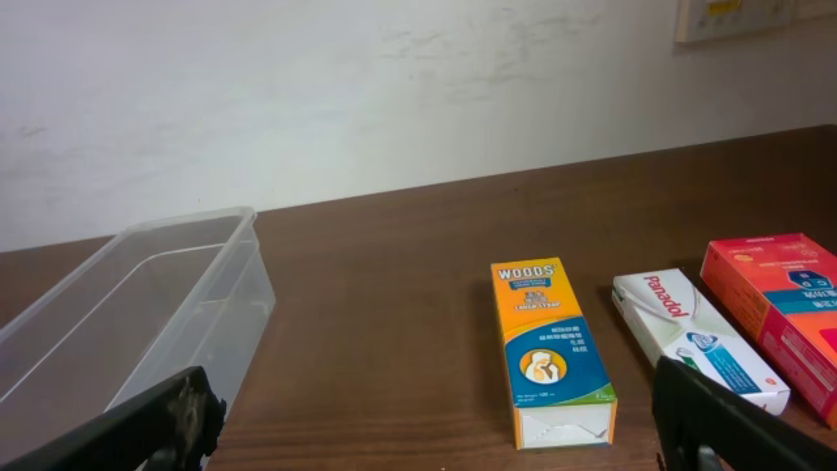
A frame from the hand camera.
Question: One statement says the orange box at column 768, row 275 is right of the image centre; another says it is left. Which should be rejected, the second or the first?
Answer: the second

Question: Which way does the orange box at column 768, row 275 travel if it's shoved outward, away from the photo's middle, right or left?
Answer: right

